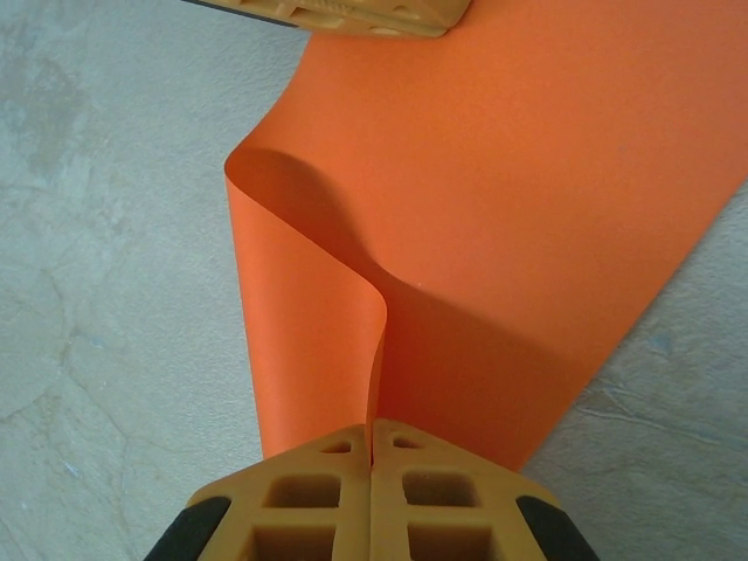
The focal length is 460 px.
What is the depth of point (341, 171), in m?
0.108
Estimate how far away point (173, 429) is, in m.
0.137
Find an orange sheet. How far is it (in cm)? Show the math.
Location: (463, 207)
Opposite edges: (235, 233), (701, 233)
Size in pixels = 701 - 235 = 466 px
Real size ≈ 9.9 cm
Depth = focal length * real size / size in pixels = 460 * 9.9 / 466 = 9.8 cm
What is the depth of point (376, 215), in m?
0.103
